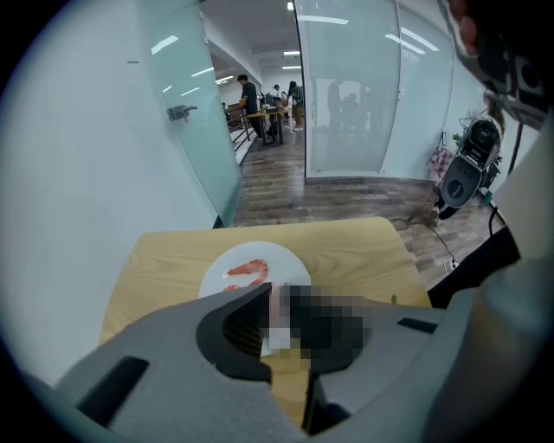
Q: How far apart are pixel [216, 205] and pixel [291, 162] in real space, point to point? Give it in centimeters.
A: 152.3 cm
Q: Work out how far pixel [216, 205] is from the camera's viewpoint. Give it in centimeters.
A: 101.0 cm
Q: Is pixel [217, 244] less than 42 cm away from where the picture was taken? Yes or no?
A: Yes
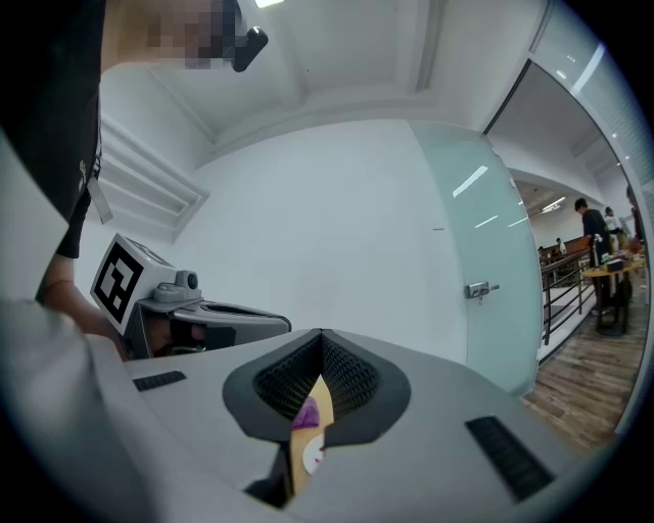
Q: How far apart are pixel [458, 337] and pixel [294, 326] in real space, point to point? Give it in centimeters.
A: 102.1 cm
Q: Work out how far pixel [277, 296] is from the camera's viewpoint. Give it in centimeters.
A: 92.4 cm
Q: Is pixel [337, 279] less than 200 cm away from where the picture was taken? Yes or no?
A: Yes
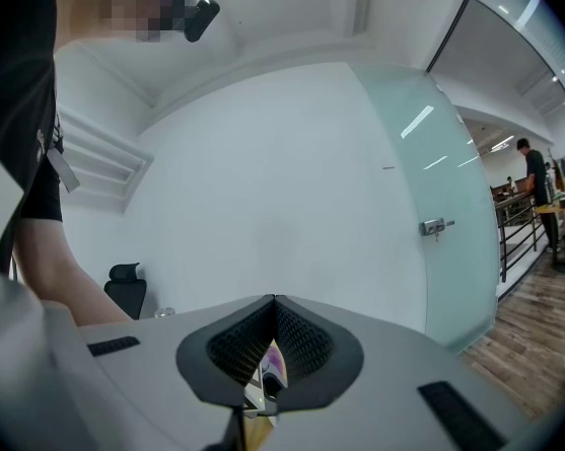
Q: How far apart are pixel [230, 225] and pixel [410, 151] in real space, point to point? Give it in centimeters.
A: 123.4 cm
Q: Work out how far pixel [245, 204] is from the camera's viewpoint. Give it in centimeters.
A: 91.8 cm
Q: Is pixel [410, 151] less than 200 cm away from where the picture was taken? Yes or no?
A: Yes
